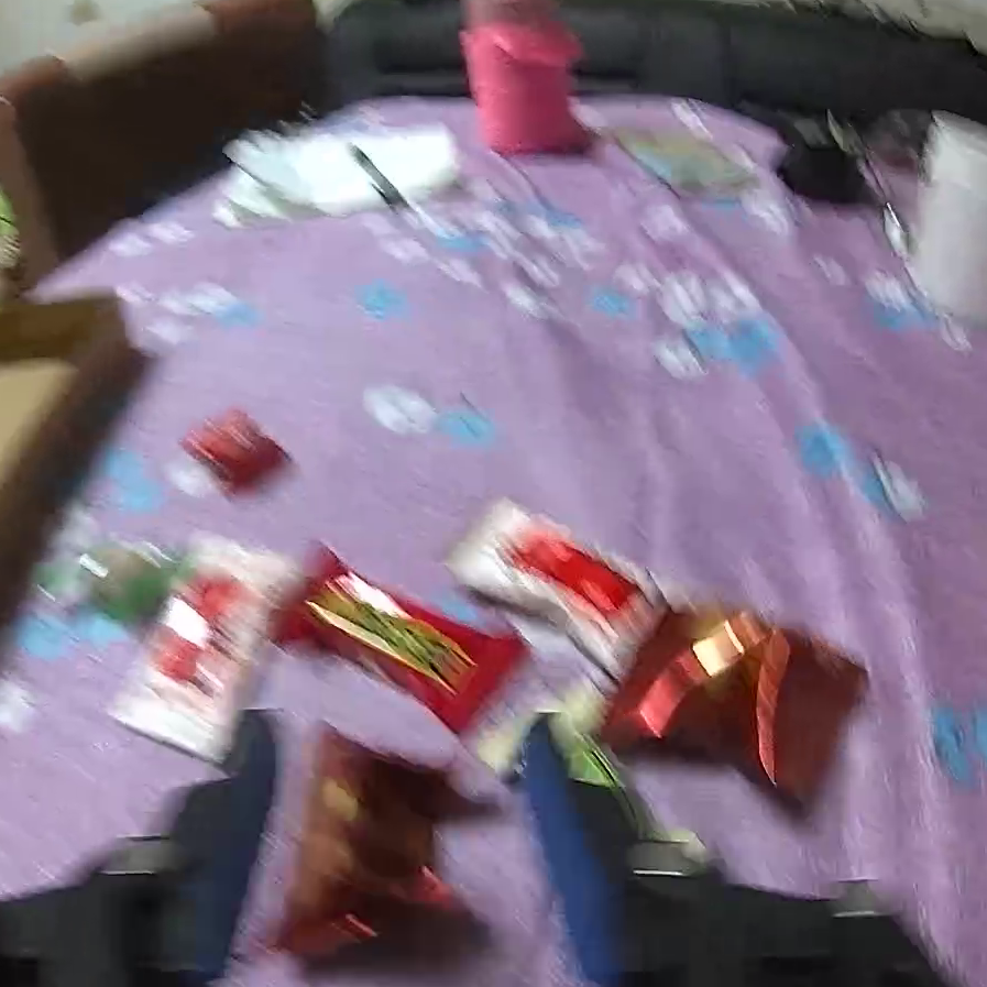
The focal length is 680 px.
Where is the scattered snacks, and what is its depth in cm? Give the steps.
Location: (395, 639)
Edges: (301, 589), (500, 692)
Size in pixels = √((500 − 301)² + (692 − 589)²) = 224 px
Physical size ≈ 6.6 cm
Distance from the camera = focal length × physical size / size in pixels = 680 × 6.6 / 224 = 20.0 cm
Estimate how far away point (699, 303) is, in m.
0.288
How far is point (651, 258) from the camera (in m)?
0.327
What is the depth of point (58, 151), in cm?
104.4
